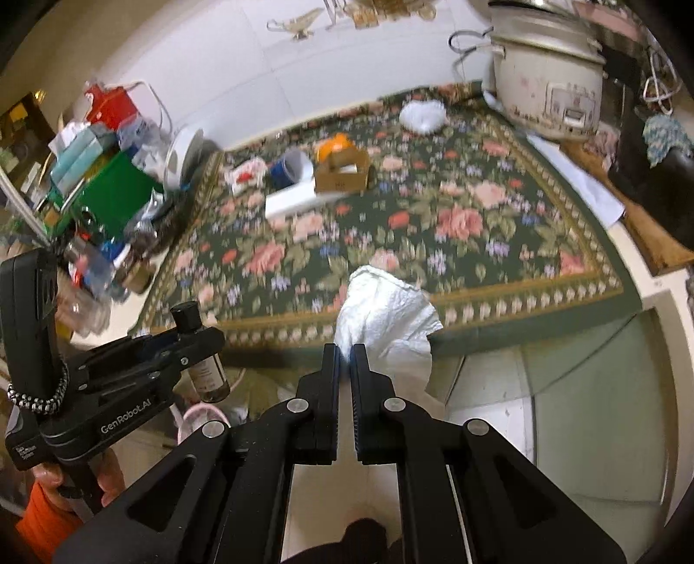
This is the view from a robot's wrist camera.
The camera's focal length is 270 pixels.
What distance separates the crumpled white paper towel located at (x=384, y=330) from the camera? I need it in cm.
Roughly 13.1 cm
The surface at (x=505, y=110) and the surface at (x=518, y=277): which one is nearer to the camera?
The surface at (x=518, y=277)
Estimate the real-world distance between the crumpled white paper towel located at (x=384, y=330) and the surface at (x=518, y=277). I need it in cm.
Roughly 17.5 cm
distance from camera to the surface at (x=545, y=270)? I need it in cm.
Roughly 20.8 cm
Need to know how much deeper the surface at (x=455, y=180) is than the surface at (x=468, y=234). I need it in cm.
Roughly 5.4 cm
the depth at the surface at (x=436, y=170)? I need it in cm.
Roughly 33.8 cm
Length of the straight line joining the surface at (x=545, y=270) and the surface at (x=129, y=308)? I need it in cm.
Roughly 65.2 cm
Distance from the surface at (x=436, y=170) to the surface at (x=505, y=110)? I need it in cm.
Roughly 23.6 cm
